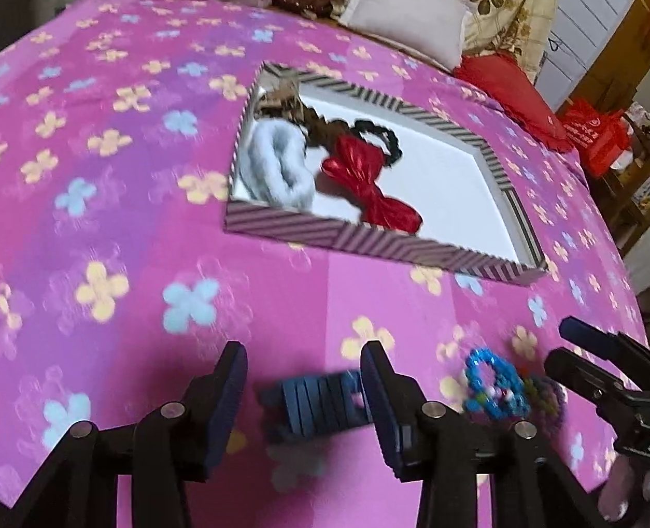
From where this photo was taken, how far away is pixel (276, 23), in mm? 505
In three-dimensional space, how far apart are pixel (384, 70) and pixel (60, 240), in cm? 55.4
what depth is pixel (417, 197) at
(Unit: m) 0.315
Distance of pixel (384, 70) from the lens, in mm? 496
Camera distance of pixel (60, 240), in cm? 16.9
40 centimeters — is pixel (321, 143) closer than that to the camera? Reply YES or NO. YES
